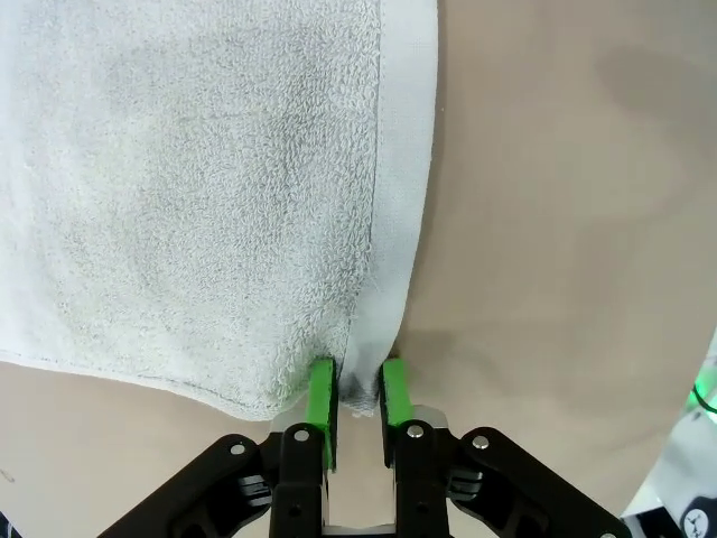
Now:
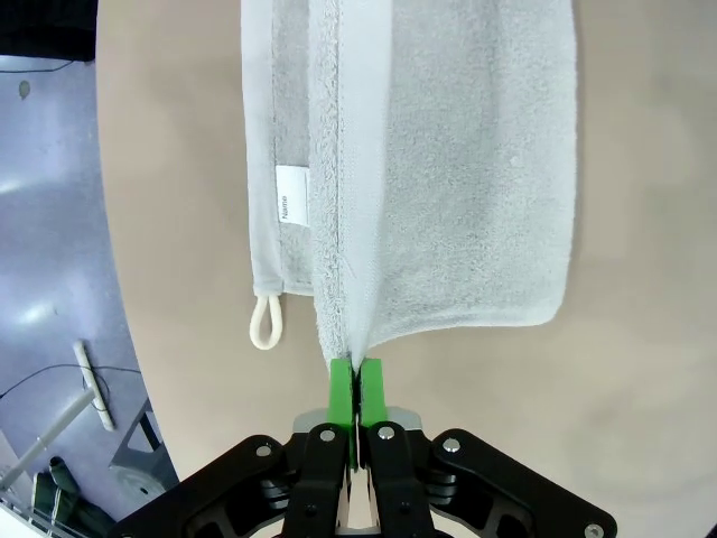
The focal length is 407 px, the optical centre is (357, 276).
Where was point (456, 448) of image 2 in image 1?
on the gripper
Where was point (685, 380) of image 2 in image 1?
hidden
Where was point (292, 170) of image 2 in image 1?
out of view
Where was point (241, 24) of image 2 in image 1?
out of view
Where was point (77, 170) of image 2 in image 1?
out of view
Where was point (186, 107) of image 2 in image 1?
out of view
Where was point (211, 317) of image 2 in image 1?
out of view
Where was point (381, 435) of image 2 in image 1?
on the gripper
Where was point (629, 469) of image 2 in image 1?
out of view
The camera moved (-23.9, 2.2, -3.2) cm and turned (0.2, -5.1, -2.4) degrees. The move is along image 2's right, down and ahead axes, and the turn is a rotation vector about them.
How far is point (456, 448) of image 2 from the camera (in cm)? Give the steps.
Same point in image 1: it moves with the camera, so can't triangulate
Estimated depth ≈ 9.8 cm
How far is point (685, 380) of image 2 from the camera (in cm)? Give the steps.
Same point in image 1: hidden, so can't triangulate
Estimated depth ≈ 21.5 cm
